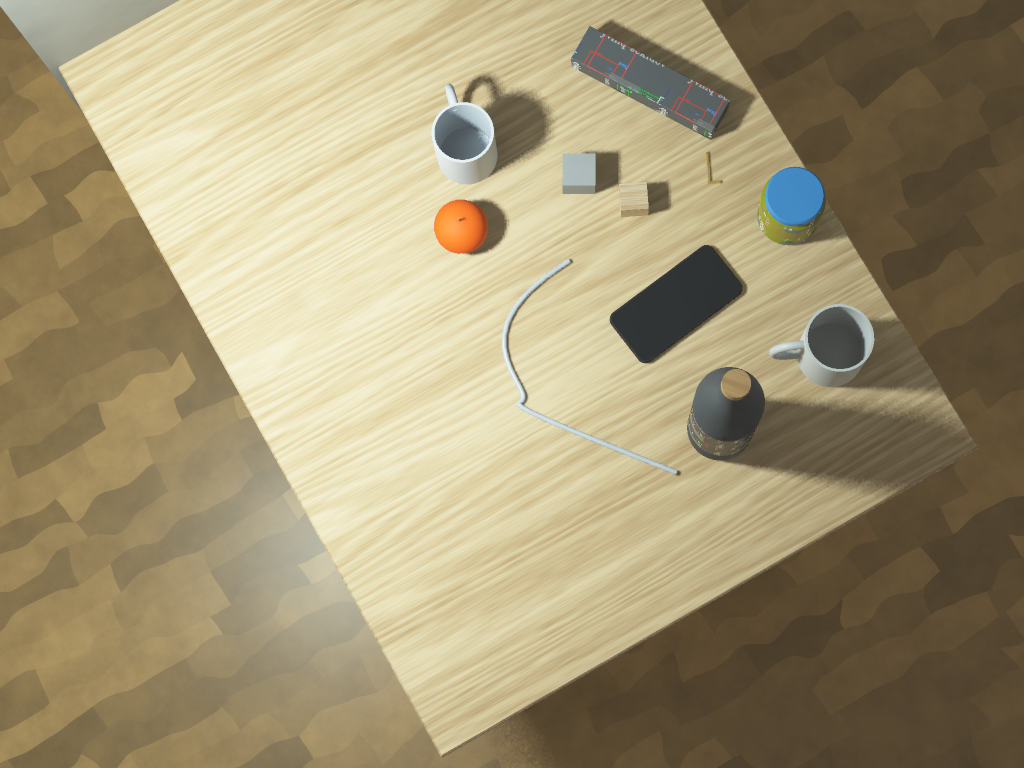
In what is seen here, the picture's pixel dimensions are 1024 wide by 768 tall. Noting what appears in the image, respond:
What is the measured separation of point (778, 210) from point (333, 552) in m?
0.642

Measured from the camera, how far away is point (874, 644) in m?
3.280

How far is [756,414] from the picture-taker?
239.1 centimetres

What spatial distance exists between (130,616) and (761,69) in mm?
1263

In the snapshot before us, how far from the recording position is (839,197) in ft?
11.146

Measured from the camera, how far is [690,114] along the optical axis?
2622mm

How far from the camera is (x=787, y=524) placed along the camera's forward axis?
257.0 centimetres

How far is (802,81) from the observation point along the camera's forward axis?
11.255 feet

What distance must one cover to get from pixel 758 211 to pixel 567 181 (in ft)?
0.738

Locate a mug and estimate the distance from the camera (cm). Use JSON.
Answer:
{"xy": [464, 141], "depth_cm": 265.7}

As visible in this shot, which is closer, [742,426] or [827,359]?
[742,426]

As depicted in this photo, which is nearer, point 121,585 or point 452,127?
point 452,127

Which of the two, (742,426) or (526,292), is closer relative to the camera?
(742,426)

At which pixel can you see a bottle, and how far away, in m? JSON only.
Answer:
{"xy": [725, 413], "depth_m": 2.366}

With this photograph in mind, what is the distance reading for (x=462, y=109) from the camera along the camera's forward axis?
258.6cm

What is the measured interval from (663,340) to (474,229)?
254mm

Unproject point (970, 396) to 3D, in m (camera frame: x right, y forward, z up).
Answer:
(0.683, 3.338, -0.019)

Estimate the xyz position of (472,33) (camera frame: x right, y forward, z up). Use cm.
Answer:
(-4.7, 268.4, 42.0)

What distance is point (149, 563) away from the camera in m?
3.339
